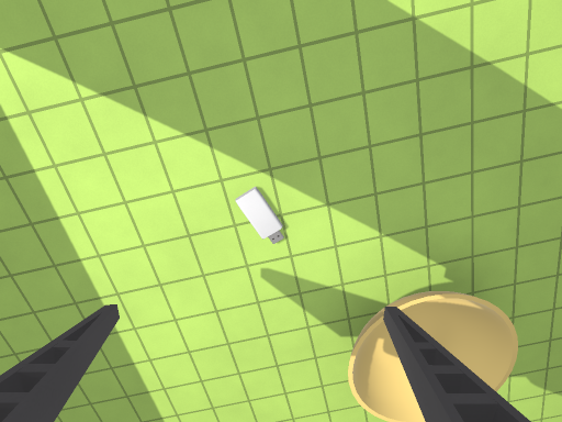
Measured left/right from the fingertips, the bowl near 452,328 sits 13.6 centimeters to the right.
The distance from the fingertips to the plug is 7.0 centimeters.
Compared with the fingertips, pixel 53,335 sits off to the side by 14.6 centimeters to the left.
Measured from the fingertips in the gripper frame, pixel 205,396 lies 4.6 centimeters to the left, 13.6 centimeters down and 7.2 centimeters forward.
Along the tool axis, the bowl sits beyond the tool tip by 7.4 centimeters.
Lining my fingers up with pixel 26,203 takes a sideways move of 13.7 centimeters to the left.
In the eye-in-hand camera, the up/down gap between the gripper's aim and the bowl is 7.3 centimeters down.
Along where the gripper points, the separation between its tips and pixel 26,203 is 6.9 centimeters.
